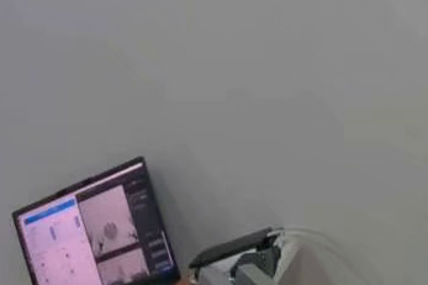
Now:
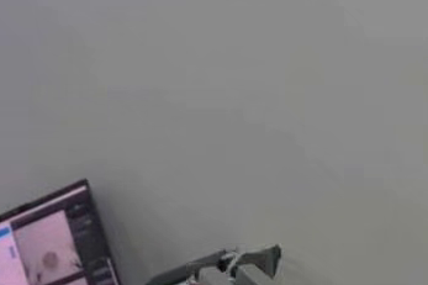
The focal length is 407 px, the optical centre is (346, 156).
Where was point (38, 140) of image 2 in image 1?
[100, 118]
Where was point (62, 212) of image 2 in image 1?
[120, 187]
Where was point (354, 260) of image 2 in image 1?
[395, 242]
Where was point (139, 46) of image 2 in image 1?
[193, 29]
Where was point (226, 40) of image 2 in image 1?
[275, 23]
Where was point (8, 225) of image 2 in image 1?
[73, 197]
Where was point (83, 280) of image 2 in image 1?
[139, 250]
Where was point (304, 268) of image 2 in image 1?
[345, 248]
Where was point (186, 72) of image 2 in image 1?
[237, 55]
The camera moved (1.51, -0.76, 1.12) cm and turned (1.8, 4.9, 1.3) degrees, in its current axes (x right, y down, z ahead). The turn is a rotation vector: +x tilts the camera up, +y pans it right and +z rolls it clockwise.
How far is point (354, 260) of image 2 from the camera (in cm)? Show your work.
Same point in image 1: (395, 242)
Lens distortion: small
With the camera's turn undone = (395, 242) rotated by (-1.8, -4.9, -1.3) degrees = (362, 254)
Parallax in x = 362 - 354 = 8 px, too small to triangulate
Depth ~ 71.5 cm
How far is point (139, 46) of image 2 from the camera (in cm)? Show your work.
Same point in image 1: (193, 29)
Lens distortion: small
With the camera's turn undone = (193, 29) rotated by (-1.8, -4.9, -1.3) degrees = (151, 42)
Parallax in x = 151 - 139 = 12 px
Pixels from centre = 151 - 346 = -195 px
Depth = (focal length * move right - pixels from centre * move ahead) / parallax = (407 * 1.51 - (-195) * 1.12) / 12 = (614.57 - (-218.4)) / 12 = 832.97 / 12 = 69.4 cm
